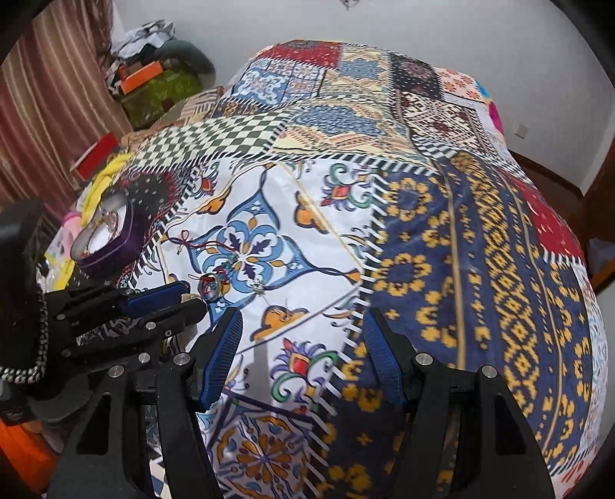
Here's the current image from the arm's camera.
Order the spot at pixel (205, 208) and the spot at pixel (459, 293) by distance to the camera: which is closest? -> The spot at pixel (459, 293).
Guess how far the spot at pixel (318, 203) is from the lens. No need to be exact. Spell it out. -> Eight inches.
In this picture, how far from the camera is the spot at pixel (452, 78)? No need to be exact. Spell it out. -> Seventeen inches.
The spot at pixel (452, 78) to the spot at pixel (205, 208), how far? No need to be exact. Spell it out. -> Twenty-nine inches.
